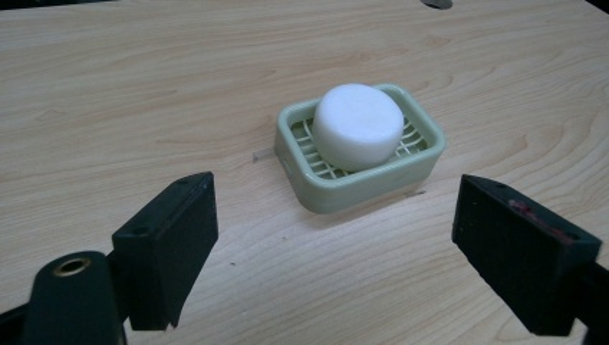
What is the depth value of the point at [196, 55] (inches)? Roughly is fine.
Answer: 13 inches
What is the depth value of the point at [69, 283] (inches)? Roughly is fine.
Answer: 2 inches
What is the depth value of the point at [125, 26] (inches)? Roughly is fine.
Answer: 13 inches
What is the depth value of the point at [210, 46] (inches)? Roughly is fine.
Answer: 13 inches
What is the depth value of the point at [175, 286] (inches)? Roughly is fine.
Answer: 3 inches
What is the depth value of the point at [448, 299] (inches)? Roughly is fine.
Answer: 8 inches
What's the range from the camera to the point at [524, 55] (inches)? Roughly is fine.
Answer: 15 inches
